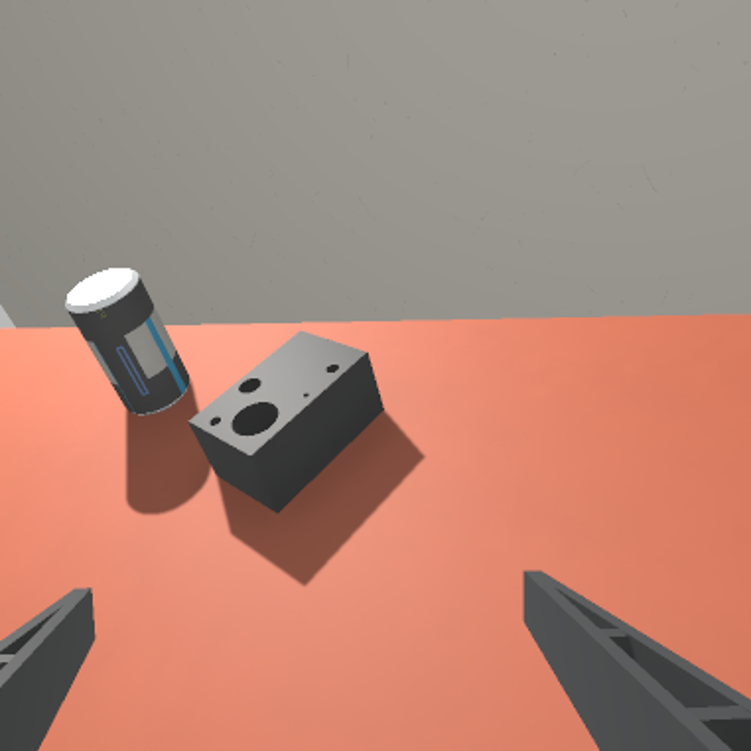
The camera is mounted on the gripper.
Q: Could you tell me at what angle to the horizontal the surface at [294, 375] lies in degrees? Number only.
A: 0
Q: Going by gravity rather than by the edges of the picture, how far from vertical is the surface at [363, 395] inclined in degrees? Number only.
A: 0
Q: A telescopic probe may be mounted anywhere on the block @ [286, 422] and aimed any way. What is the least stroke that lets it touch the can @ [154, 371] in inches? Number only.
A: 4.3
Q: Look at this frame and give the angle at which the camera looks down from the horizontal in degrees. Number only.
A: 37
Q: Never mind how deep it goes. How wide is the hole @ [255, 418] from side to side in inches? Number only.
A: 1.4
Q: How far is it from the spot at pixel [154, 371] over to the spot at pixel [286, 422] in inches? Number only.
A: 7.2
